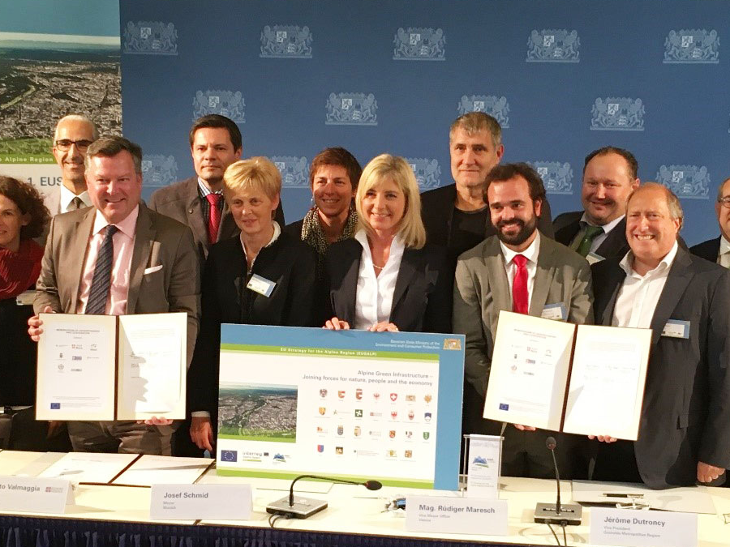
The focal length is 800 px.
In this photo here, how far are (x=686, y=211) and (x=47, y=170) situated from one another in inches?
148

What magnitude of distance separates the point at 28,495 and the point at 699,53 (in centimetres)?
398

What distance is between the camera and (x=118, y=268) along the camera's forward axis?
347 cm

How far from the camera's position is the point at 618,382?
2784 mm

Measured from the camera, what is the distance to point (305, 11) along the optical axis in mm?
4676

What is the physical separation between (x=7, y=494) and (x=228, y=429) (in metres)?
0.75

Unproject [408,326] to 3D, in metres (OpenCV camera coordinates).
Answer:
(0.18, 0.22, 3.33)

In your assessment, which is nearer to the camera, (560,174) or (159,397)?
(159,397)

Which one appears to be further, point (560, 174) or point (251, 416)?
point (560, 174)

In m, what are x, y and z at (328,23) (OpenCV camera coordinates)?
(-0.21, -1.46, 4.67)

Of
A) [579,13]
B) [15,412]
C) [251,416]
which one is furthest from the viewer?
[579,13]

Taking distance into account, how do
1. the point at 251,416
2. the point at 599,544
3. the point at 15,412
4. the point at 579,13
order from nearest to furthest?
the point at 599,544 → the point at 251,416 → the point at 15,412 → the point at 579,13

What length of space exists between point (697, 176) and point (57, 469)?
3617mm

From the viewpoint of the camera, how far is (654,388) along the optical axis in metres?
3.03

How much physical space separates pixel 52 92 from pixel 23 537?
3006 millimetres

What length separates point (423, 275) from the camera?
3346 mm

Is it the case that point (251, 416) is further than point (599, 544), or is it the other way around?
point (251, 416)

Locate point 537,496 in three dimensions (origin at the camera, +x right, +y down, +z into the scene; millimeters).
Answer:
(624, 808, 2860)

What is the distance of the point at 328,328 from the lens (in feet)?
9.65

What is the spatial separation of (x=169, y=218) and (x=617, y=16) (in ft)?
9.03

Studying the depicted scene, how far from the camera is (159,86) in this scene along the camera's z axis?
477 centimetres

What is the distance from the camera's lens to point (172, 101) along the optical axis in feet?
15.7

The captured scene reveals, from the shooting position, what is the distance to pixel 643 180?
453cm
